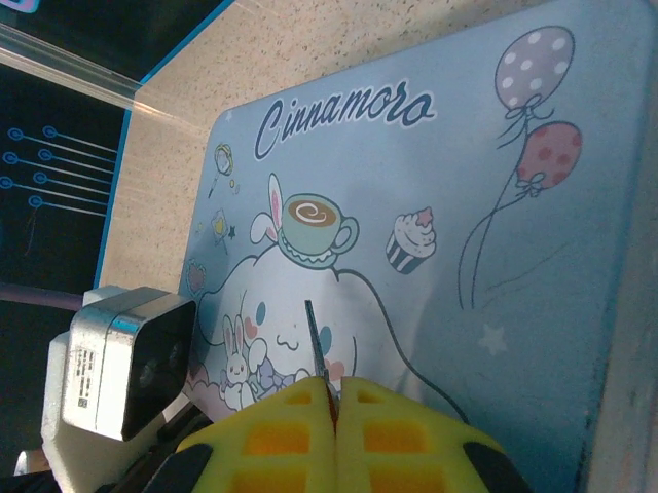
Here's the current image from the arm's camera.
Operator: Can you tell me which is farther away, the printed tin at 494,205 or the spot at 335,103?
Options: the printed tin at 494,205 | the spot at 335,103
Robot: the spot at 335,103
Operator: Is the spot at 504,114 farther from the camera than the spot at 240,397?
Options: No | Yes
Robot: No
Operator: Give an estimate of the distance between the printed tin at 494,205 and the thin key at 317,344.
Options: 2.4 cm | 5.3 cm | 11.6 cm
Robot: 5.3 cm
